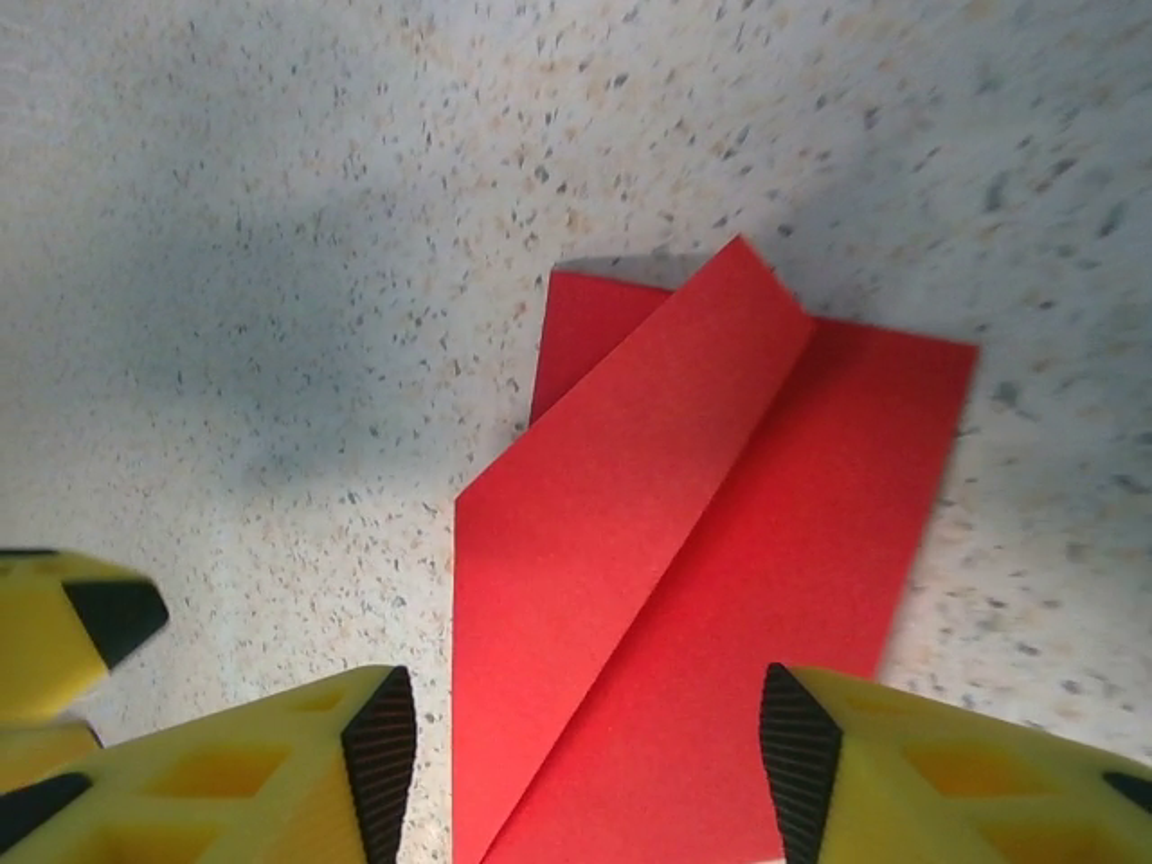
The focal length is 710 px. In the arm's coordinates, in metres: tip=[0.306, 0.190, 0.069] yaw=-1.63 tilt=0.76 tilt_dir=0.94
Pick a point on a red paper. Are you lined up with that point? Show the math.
Red paper: at (710, 512)
Going straight down, the gripper lands at: (775, 594)
Gap right in the picture ≈ -0.014 m
Gap up in the picture ≈ 0.015 m
Picture right, in the arm's axes = (cos(yaw), sin(yaw)) = (cos(-1.63), sin(-1.63)) = (-0.059, -0.998)
Picture up, in the arm's axes = (-sin(yaw), cos(yaw)) = (0.998, -0.059)
Move = gap right · picture right + gap up · picture up = -0.014 · (-0.059, -0.998) + 0.015 · (0.998, -0.059) = (0.016, 0.013) m
Target = tip + move = (0.306, 0.190) + (0.016, 0.013) = (0.322, 0.203) m
Length of the move = √(0.016² + 0.013²) = 0.021 m
Lined up (within 0.02 m)? 0.021 ≥ 0.02, so no
